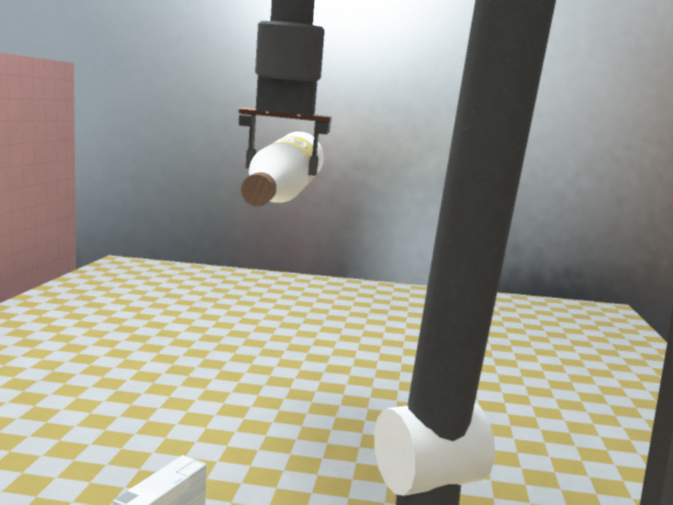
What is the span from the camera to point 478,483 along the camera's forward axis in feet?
2.361

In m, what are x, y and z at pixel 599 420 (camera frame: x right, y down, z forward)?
(0.334, 0.213, 0.894)

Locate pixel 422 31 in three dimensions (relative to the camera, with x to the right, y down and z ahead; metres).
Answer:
(0.311, -0.803, 2.548)

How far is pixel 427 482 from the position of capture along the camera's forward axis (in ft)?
1.501

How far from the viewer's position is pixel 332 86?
2.619 meters

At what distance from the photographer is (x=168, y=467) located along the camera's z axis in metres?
0.574

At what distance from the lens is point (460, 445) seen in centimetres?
46.3

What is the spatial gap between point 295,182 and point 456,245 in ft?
1.035

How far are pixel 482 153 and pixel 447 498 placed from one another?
23.3 cm

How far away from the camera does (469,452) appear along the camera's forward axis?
46.5 centimetres

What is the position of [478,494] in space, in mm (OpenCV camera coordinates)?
(141, 240, 699)

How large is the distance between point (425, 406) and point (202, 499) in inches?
9.44

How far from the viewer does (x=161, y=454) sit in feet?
2.401

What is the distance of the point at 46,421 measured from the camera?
78.6cm

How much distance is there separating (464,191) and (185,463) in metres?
0.338

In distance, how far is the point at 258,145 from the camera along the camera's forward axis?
2.691 m
